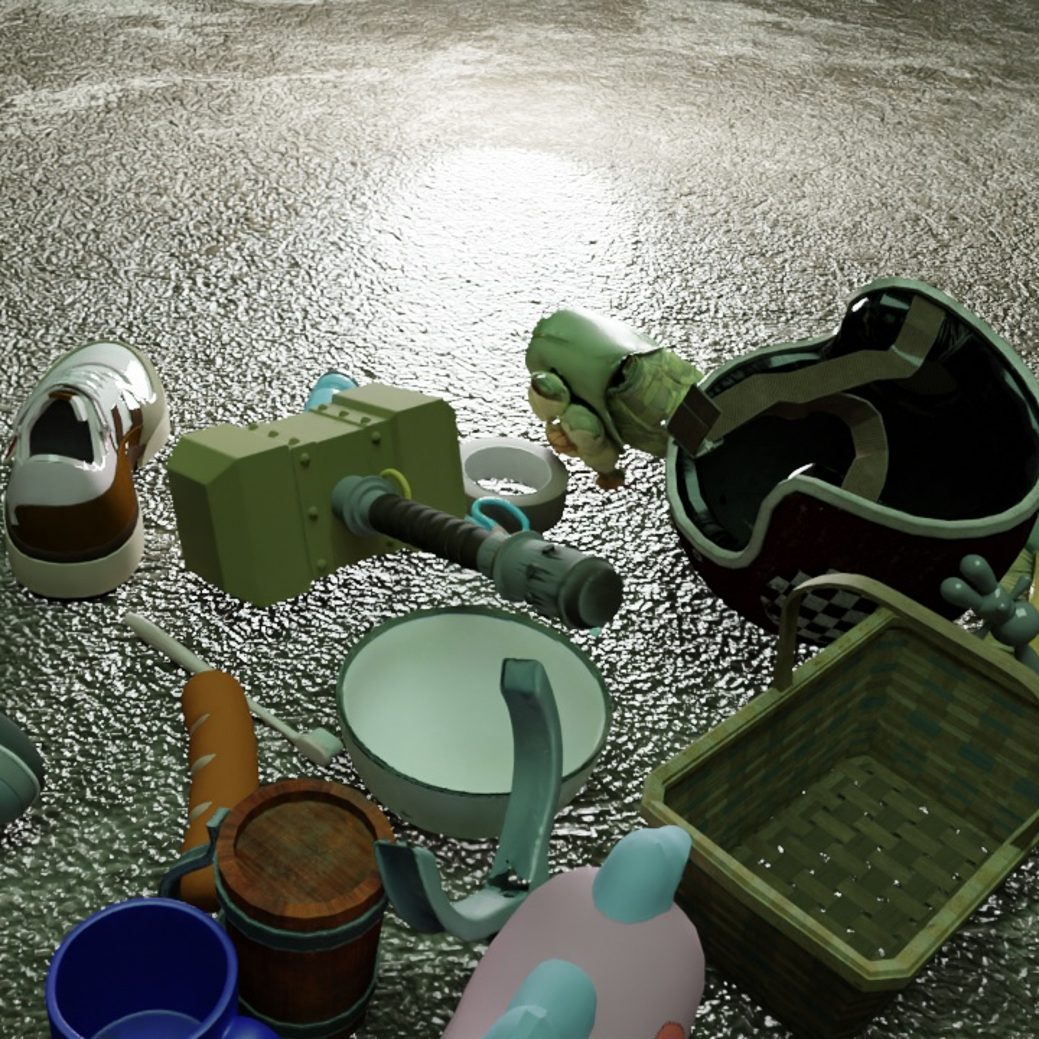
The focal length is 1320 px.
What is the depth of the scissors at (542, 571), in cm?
91.3
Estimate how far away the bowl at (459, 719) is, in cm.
75.1
